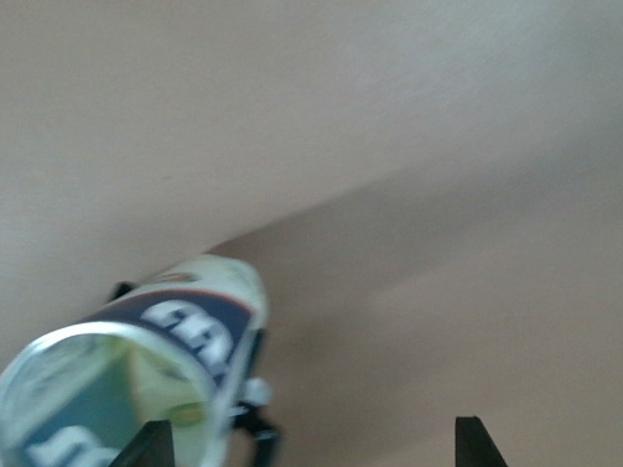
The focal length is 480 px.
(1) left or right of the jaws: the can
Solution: left
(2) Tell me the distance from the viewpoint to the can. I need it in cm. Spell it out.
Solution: seventeen centimetres
